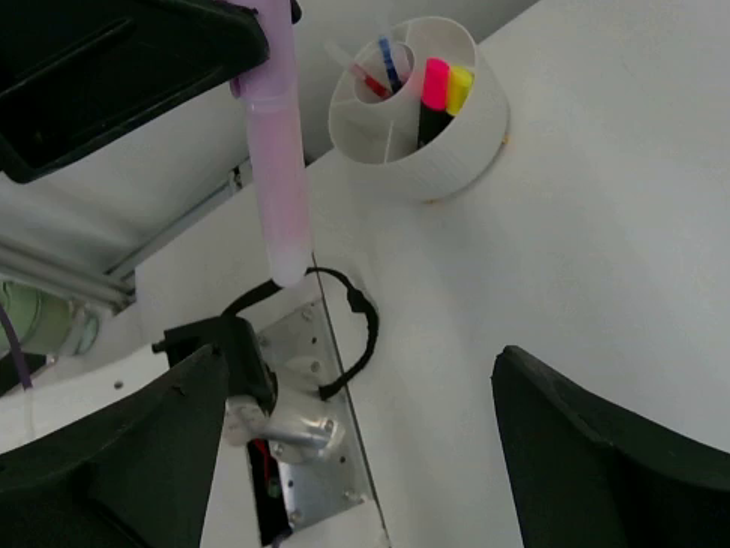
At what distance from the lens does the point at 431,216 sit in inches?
22.03

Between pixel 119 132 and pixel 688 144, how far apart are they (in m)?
0.426

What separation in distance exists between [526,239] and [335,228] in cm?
21.0

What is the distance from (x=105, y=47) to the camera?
165 millimetres

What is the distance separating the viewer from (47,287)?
0.727 meters

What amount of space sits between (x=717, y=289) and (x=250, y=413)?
344 millimetres

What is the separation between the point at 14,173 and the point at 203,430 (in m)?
0.108

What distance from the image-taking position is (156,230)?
0.816m

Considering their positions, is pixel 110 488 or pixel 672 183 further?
pixel 672 183

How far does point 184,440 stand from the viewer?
0.112m

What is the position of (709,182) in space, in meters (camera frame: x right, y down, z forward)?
(0.254, -0.068, 0.430)

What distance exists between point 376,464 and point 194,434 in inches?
16.13

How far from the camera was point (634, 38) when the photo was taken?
1.654ft

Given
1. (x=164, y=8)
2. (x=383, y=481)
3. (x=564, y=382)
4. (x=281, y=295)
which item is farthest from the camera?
(x=281, y=295)

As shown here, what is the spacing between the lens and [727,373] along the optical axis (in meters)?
0.384

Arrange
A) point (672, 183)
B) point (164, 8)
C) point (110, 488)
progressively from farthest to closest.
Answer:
point (672, 183) > point (164, 8) > point (110, 488)

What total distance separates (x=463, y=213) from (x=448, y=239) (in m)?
0.027

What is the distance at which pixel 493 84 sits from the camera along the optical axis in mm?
502

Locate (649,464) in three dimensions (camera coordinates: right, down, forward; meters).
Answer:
(0.036, 0.024, 0.074)

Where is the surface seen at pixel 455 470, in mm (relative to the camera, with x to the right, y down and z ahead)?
(72, 155, 464)

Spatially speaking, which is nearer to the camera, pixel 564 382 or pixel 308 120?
pixel 564 382

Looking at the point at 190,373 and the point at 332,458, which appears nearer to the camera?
the point at 190,373

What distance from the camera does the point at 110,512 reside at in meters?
0.081
